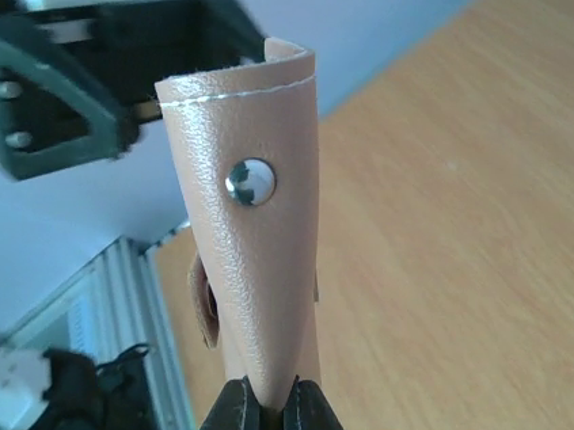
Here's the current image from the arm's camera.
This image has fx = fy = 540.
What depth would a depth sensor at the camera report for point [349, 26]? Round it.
roughly 29 in
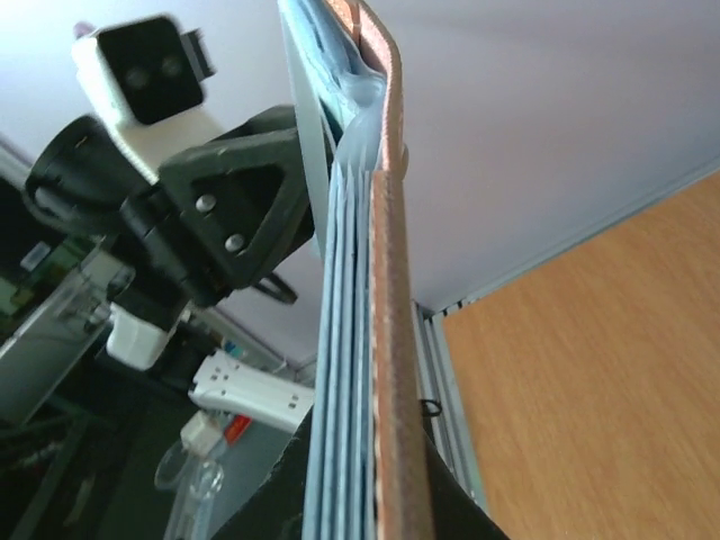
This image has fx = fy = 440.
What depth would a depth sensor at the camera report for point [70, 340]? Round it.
roughly 33 in
